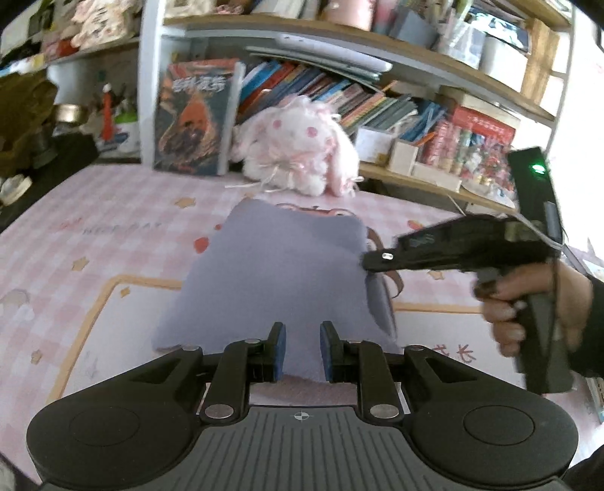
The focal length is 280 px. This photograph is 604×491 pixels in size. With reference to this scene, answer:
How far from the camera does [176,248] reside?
0.333 meters

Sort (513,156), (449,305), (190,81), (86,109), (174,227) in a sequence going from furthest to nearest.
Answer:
1. (86,109)
2. (190,81)
3. (174,227)
4. (449,305)
5. (513,156)

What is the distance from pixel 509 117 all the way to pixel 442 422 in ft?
2.539

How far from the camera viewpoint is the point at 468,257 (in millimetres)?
168

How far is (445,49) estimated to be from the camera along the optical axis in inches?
14.51

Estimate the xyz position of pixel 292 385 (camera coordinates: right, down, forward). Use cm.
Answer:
(-0.9, 10.0, 21.0)

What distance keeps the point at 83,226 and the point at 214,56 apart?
0.601m

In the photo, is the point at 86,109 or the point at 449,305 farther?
the point at 86,109

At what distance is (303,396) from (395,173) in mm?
522

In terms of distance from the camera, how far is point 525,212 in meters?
0.151

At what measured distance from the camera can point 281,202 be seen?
46.8cm

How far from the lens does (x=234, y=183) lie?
497mm

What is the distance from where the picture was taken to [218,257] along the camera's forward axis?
0.260 meters

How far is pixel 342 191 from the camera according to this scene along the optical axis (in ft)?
1.639

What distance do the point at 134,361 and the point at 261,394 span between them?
0.116 m

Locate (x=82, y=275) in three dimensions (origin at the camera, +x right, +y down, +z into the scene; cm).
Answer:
(-26.8, 1.8, 26.4)

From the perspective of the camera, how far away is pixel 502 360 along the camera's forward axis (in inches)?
10.31

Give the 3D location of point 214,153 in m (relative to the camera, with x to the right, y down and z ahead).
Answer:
(-0.161, -0.196, 0.473)

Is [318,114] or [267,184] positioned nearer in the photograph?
[318,114]

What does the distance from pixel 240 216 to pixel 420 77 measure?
1.982 ft

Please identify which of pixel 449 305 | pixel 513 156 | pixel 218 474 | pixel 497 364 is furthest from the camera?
pixel 449 305

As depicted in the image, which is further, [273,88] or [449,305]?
[273,88]
